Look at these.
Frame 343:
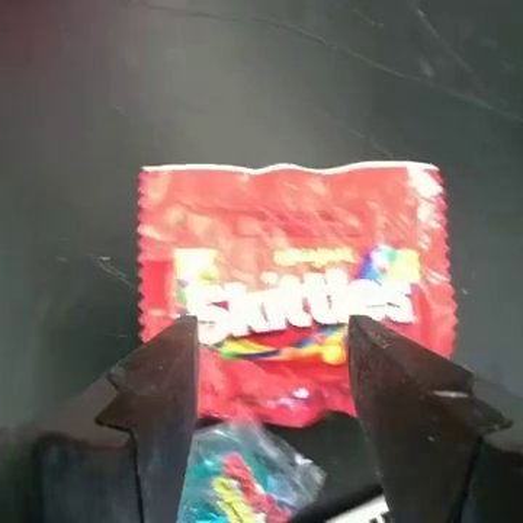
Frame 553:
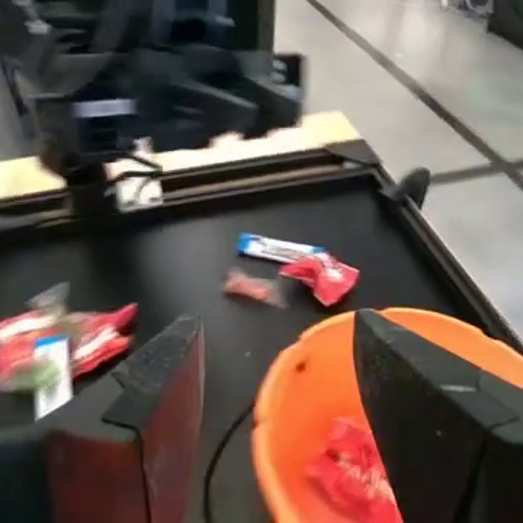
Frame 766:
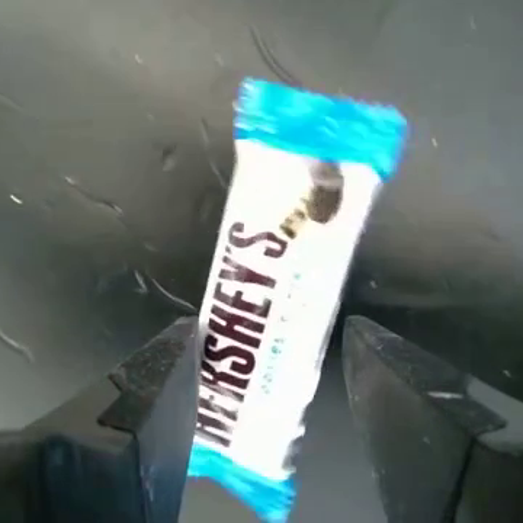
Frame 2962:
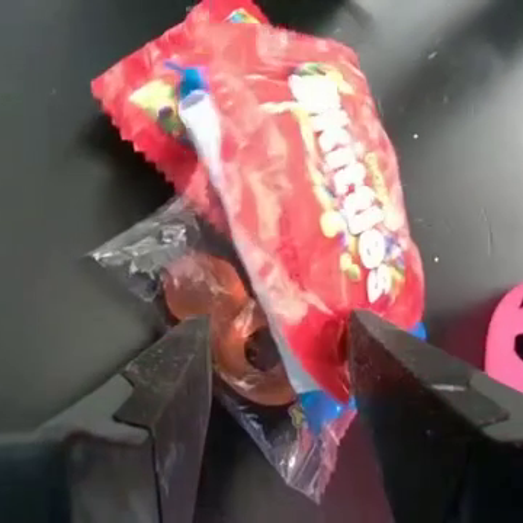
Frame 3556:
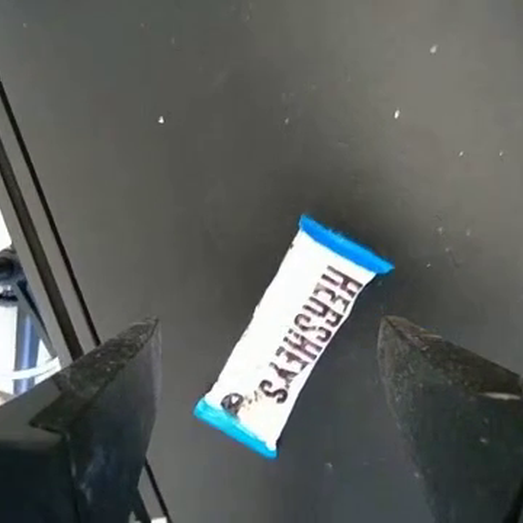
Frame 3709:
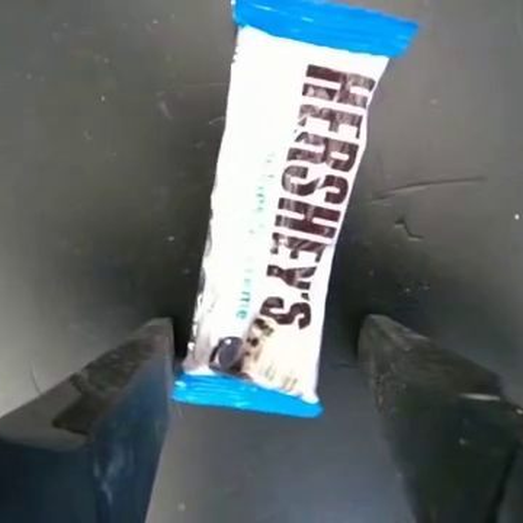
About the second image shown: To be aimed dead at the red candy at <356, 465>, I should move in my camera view down.
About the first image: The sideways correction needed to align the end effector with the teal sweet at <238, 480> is 0.3 inches left.
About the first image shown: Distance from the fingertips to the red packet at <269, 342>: 0.5 inches.
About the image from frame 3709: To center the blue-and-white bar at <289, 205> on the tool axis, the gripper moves 0.0 inches right and 1.3 inches up.
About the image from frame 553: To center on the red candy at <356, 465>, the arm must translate right.
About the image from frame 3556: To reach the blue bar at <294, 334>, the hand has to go right.
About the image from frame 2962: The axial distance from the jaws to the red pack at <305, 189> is 0.5 inches.
